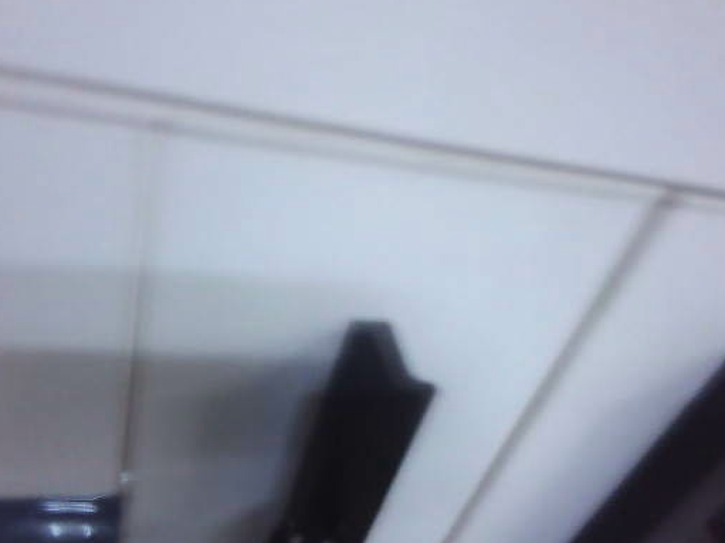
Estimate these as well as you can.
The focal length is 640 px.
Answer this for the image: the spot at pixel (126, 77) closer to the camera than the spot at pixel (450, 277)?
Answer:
yes
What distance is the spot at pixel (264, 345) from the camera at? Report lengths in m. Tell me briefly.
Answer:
0.093 m from the camera.
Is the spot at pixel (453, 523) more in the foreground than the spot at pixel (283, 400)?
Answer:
no
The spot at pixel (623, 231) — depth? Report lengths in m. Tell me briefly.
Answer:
About 0.094 m.
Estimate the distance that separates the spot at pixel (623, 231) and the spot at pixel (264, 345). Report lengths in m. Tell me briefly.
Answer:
0.055 m or so.
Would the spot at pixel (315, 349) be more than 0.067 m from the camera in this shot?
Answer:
yes
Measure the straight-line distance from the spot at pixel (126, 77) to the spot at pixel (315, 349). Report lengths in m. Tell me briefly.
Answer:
Best guess: 0.045 m.
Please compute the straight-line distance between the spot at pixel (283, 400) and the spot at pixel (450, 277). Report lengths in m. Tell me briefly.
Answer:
Roughly 0.032 m in a straight line.
